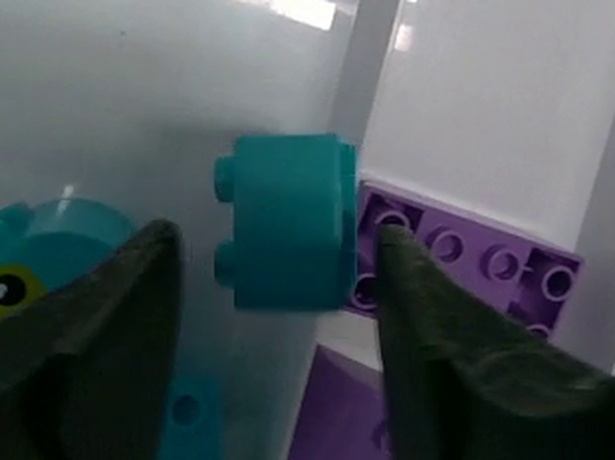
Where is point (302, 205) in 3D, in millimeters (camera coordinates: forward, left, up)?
(138, 1, 5)

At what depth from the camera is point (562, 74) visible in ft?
0.693

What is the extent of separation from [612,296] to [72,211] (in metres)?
0.139

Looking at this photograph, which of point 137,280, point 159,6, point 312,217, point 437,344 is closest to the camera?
point 437,344

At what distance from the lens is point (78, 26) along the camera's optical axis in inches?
7.25

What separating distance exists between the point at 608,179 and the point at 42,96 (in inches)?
5.98

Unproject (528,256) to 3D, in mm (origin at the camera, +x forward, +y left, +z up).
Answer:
(202, -57, -7)

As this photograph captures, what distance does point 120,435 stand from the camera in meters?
0.111

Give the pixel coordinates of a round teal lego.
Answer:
(288, 221)

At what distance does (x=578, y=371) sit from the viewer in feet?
0.268

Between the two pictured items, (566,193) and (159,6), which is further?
(566,193)

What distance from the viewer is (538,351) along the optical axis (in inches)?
3.48

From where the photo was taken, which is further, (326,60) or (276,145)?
(326,60)

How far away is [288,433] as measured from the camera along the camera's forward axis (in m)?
0.194

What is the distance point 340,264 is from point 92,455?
0.058m

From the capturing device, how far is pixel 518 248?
0.658 feet

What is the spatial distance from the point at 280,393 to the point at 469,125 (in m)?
0.087

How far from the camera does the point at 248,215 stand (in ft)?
0.444
